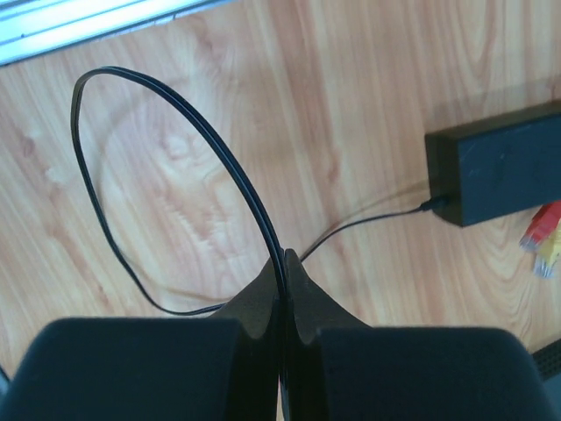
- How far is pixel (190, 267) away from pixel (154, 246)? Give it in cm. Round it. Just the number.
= 3
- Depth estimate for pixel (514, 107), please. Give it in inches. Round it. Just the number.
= 9
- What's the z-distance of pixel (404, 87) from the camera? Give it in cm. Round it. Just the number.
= 22
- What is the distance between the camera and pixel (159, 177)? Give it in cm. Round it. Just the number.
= 21
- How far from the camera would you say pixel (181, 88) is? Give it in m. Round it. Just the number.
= 0.20
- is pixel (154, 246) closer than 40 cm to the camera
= Yes.
